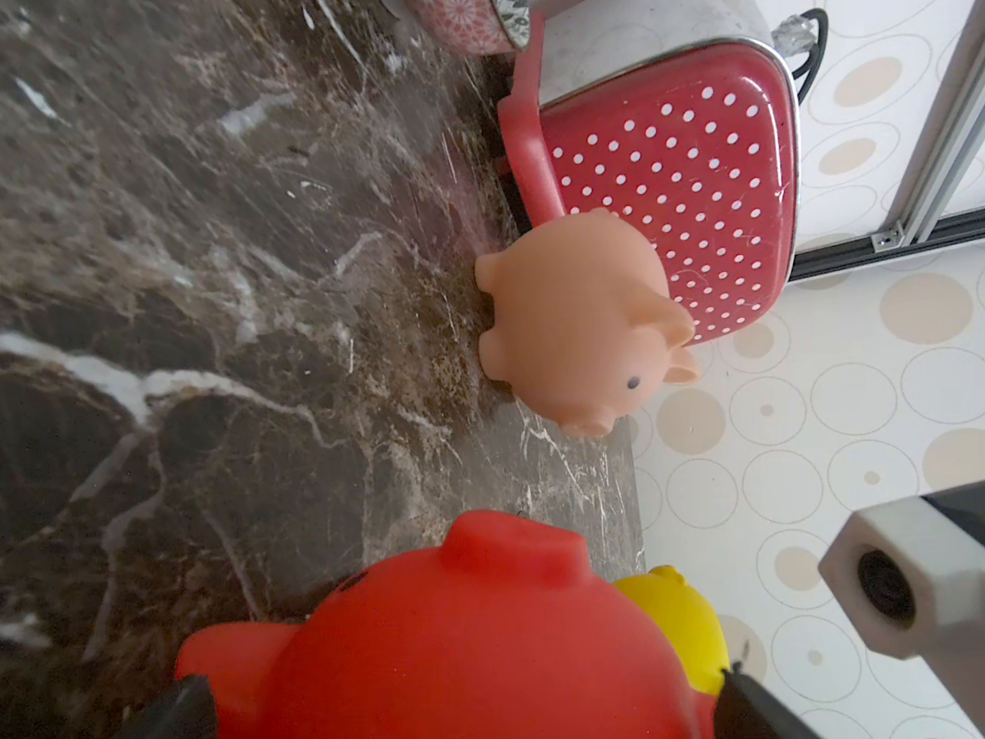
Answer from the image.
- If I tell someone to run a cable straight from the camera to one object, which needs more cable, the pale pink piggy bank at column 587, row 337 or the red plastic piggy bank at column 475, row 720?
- the pale pink piggy bank
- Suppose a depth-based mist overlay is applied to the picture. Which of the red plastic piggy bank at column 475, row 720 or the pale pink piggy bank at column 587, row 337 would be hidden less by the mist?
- the red plastic piggy bank
